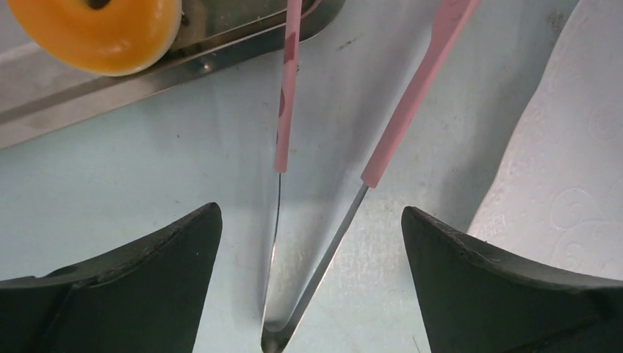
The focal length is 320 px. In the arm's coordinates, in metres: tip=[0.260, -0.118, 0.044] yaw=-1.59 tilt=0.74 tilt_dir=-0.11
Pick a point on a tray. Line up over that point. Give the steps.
Tray: at (53, 95)
Going straight down, the gripper lands at: (303, 198)
Gap right in the image ~ -0.131 m
Gap up in the image ~ 0.057 m
Image right, in the arm's axes = (cos(yaw), sin(yaw)) = (cos(-1.59), sin(-1.59)) = (-0.019, -1.000)
Image up, in the arm's axes = (-sin(yaw), cos(yaw)) = (1.000, -0.019)
Move = gap right * image right + gap up * image up = -0.131 * (-0.019, -1.000) + 0.057 * (1.000, -0.019) = (0.059, 0.130) m
New position = tip + move = (0.260, -0.118) + (0.059, 0.130) = (0.319, 0.012) m
Length of the move = sqrt(0.059**2 + 0.130**2) = 0.143 m
Already lined up (within 0.02 m)? 0.143 >= 0.02, so no
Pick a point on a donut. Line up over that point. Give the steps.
Donut: at (109, 37)
Going straight down, the gripper lands at: (303, 198)
Gap right in the image ~ -0.087 m
Gap up in the image ~ 0.079 m
Image right, in the arm's axes = (cos(yaw), sin(yaw)) = (cos(-1.59), sin(-1.59)) = (-0.019, -1.000)
Image up, in the arm's axes = (-sin(yaw), cos(yaw)) = (1.000, -0.019)
Move = gap right * image right + gap up * image up = -0.087 * (-0.019, -1.000) + 0.079 * (1.000, -0.019) = (0.081, 0.085) m
New position = tip + move = (0.260, -0.118) + (0.081, 0.085) = (0.341, -0.033) m
Length of the move = sqrt(0.081**2 + 0.085**2) = 0.117 m
Already lined up (within 0.02 m)? 0.117 >= 0.02, so no
